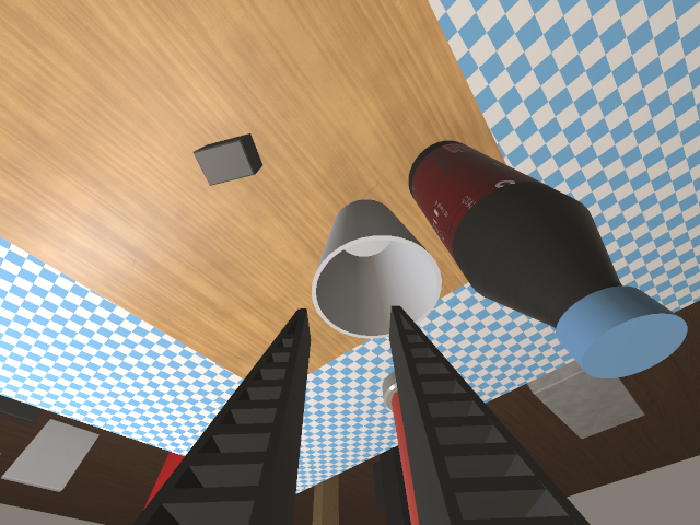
the cup near <373, 272> or the bottle near <540, 259> in front: bottle
the surface at <89, 372> or the surface at <633, 60> in front: surface at <633, 60>
the surface at <165, 251> or the block near <229, 160> in front: block near <229, 160>
